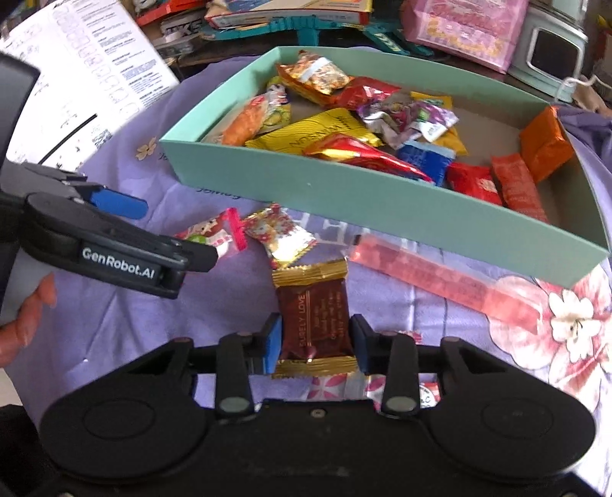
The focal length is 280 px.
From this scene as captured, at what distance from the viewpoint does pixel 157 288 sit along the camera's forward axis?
12.6 cm

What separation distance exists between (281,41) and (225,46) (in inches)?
5.47

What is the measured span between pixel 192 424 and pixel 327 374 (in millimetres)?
90

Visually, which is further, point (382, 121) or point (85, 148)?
point (85, 148)

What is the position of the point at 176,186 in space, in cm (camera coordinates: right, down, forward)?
(-14.1, -6.5, 25.3)

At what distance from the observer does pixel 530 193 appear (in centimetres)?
20.1

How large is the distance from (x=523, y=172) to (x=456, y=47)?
0.333 meters

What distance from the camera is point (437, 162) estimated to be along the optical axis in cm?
21.8

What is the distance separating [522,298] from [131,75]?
2.433 feet

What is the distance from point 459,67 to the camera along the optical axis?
39.0 cm

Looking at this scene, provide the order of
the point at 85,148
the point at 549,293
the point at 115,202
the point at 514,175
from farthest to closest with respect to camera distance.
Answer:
the point at 85,148 > the point at 514,175 > the point at 115,202 > the point at 549,293

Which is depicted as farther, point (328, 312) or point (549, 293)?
point (549, 293)

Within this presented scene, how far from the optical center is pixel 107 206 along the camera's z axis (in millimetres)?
187

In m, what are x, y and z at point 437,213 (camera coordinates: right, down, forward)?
(0.078, -0.025, 0.172)

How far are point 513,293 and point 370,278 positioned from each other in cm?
10.7

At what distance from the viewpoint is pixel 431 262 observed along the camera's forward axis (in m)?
0.179

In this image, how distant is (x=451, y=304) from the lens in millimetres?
174

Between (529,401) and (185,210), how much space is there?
26.4 cm

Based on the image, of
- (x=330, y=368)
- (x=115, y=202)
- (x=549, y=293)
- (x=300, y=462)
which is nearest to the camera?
(x=300, y=462)

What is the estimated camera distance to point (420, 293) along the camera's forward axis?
180mm

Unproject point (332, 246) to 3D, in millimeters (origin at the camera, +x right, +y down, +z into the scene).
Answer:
(11, -4, 205)

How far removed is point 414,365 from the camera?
7.2cm

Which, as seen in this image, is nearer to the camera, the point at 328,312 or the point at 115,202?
the point at 328,312
